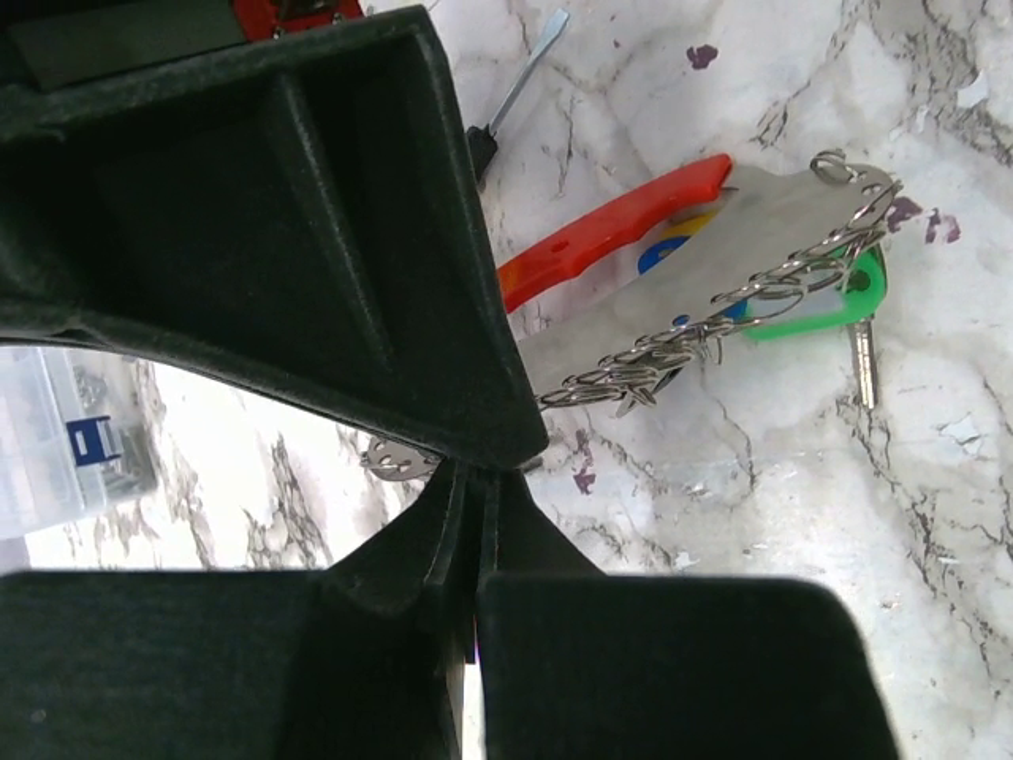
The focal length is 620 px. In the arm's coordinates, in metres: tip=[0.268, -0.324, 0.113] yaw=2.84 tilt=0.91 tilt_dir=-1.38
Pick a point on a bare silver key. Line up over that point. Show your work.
Bare silver key: at (863, 349)
Where the gripper would land: (624, 417)
Offset right in the picture ≈ 0.077 m
Offset up in the picture ≈ 0.026 m
Picture right, in the arm's axes = (cos(yaw), sin(yaw)) = (cos(2.84), sin(2.84)) = (-0.955, 0.297)
Picture up, in the arm's axes = (-sin(yaw), cos(yaw)) = (-0.297, -0.955)
Move = offset right · picture right + offset up · picture up = 0.077 · (-0.955, 0.297) + 0.026 · (-0.297, -0.955) = (-0.081, -0.002) m
New position = tip + move = (0.268, -0.324) + (-0.081, -0.002) = (0.187, -0.326) m
Length of the move = √((-0.081)² + (-0.002)²) = 0.081 m
Lined up before the move (within 0.02 m)? 0.081 ≥ 0.02, so no
